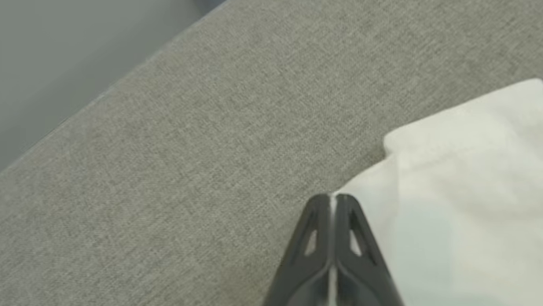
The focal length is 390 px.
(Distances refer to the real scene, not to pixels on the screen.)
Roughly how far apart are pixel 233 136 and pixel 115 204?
0.056m

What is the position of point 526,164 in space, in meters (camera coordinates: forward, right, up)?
(0.136, 0.098, -0.004)

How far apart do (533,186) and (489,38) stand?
0.066m

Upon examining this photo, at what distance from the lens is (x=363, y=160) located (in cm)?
14.8

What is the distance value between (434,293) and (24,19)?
45.8 centimetres

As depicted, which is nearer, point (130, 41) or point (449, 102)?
point (449, 102)

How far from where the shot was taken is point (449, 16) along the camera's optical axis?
166 millimetres

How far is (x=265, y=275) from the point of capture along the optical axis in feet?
0.456

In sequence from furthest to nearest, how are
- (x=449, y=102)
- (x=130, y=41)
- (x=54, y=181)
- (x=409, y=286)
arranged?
(x=130, y=41) > (x=54, y=181) > (x=449, y=102) > (x=409, y=286)

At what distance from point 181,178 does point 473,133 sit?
4.69 inches

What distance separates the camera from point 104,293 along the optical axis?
151 millimetres

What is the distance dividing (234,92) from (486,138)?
0.354 ft

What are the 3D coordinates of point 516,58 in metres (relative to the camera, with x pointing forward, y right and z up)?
(0.150, 0.102, 0.040)

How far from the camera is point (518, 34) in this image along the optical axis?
0.506ft

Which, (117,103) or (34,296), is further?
(117,103)

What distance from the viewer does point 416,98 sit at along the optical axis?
153mm

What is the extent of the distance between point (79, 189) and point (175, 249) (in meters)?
0.056

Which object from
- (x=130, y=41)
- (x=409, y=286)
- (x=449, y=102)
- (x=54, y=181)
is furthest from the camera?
(x=130, y=41)

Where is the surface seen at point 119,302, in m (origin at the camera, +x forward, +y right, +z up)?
(0.148, -0.057, -0.057)

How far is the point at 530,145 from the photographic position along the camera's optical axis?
0.138 m

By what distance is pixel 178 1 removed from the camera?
501 mm

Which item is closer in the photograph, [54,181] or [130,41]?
[54,181]

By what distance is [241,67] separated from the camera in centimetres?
18.3
